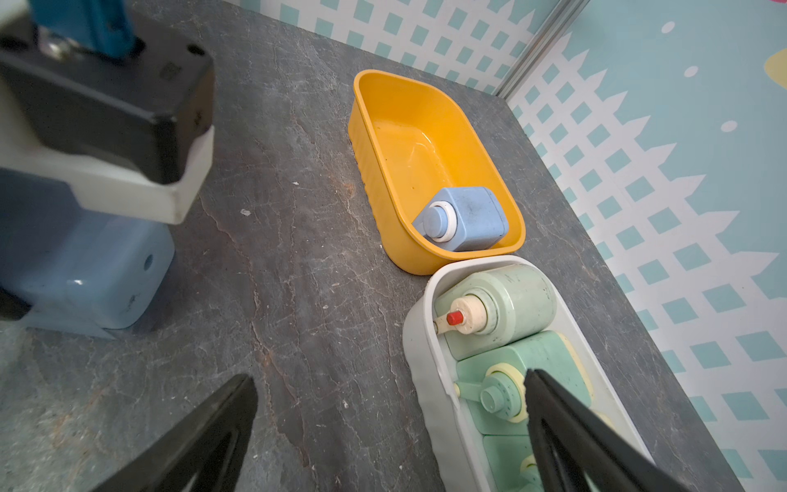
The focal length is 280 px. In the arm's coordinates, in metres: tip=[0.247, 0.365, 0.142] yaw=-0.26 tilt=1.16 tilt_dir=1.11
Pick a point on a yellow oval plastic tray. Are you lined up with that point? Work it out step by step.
Yellow oval plastic tray: pixel (419, 149)
Spot straight below the gripper: (310, 427)
Offset right in the picture ≈ 0.097 m
Offset up in the picture ≈ 0.321 m
Picture right, in the arm's axes = (cos(yaw), sin(yaw)) = (cos(-0.26), sin(-0.26)) = (0.966, -0.257)
Picture up, in the arm's axes = (-sin(yaw), cos(yaw)) = (0.257, 0.966)
Move = offset right × picture right + offset up × picture up = 0.097 × (0.966, -0.257) + 0.321 × (0.257, 0.966) = (0.176, 0.285) m
Goal = tip + move = (0.247, 0.365) + (0.176, 0.285) = (0.423, 0.650) m
Distance to move = √(0.176² + 0.285²) = 0.335 m
Lined up (within 0.02 m)? 0.335 ≥ 0.02, so no
